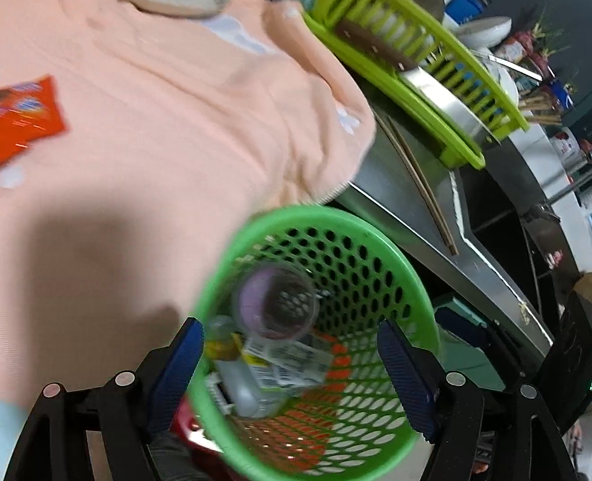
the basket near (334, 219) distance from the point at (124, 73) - 25.0 centimetres
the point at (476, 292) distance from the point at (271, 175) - 32.1 centimetres
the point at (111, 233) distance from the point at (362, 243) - 24.8 centimetres
